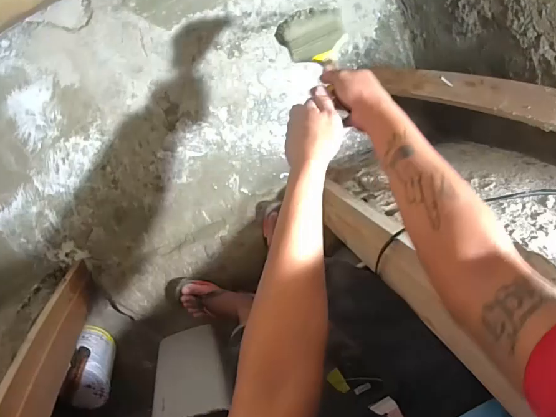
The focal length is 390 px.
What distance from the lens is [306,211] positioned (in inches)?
16.05

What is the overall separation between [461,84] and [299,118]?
0.40 metres

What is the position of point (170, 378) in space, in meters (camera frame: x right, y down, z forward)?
(-0.277, 0.429, 0.887)

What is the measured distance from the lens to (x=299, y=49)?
21.99 inches

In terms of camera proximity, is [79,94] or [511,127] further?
[79,94]

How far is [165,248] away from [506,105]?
88.3 cm

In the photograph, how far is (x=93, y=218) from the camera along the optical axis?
966mm

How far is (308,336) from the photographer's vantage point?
338 mm

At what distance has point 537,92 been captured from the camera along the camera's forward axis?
49.6 cm

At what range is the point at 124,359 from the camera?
1.08 m

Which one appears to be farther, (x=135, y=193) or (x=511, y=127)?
(x=135, y=193)

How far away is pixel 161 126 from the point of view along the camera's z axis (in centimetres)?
95.8

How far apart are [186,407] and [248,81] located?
0.82 meters

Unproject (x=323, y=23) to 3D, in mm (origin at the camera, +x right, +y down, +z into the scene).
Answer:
(70, -291, 551)

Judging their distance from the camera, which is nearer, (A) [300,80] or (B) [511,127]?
(B) [511,127]

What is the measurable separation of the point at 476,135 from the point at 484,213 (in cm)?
63.1

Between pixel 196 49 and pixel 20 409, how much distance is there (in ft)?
2.93

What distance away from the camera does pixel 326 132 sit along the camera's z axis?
44.6 cm

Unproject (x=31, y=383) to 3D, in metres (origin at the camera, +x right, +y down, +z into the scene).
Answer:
(-0.441, 0.298, 0.524)

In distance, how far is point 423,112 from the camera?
0.94 meters

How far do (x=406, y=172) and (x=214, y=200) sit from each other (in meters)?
0.72
